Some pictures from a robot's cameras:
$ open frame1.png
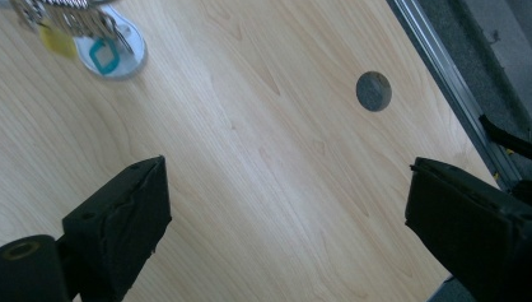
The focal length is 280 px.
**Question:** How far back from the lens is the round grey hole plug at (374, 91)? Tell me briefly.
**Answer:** It's about 340 mm away.

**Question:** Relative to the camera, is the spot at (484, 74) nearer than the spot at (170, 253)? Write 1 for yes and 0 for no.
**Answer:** 0

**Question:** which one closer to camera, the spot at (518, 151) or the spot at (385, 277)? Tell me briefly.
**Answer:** I'd say the spot at (385, 277).

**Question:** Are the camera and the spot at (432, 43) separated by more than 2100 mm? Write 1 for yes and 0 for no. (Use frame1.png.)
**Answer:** 0

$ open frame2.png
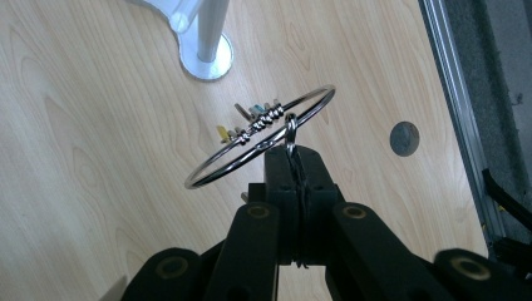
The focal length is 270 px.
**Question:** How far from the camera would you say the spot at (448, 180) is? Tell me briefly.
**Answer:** Its depth is about 408 mm.

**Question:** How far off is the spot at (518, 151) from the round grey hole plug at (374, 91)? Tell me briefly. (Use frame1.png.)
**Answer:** The distance is about 1104 mm.

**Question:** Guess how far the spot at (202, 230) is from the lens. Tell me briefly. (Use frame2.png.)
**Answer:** About 320 mm.

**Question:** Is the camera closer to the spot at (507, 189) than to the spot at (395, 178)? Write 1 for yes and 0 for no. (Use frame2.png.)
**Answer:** 0

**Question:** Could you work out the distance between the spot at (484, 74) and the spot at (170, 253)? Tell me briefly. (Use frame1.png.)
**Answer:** Roughly 1425 mm.

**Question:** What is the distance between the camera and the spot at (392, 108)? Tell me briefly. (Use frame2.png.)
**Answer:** I'd say 374 mm.

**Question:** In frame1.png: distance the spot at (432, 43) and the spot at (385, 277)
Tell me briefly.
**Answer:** Around 1071 mm.

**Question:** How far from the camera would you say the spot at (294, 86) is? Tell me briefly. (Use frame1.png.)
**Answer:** Depth: 311 mm.

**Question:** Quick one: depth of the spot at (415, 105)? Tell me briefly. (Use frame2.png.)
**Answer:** 384 mm, roughly.

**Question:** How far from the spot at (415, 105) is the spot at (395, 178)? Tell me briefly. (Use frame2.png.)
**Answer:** My estimate is 107 mm.

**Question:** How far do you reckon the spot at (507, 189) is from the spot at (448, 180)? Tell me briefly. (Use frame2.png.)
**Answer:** Close to 1194 mm.

